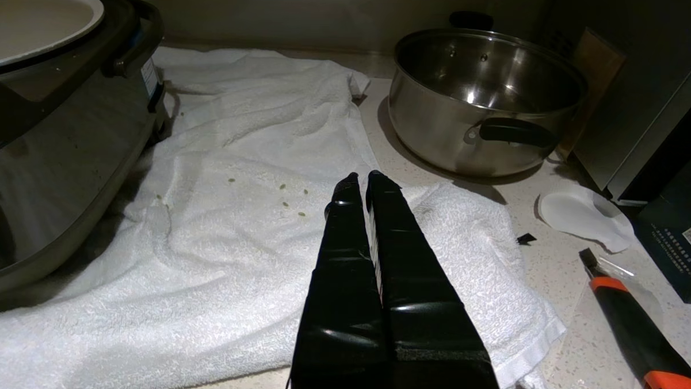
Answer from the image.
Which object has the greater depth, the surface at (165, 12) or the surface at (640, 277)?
the surface at (165, 12)

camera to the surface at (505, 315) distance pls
10.6 inches

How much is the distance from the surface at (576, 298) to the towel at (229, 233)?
14.0 inches

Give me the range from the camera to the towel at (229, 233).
15.0 inches

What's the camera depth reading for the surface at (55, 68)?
11.6 inches

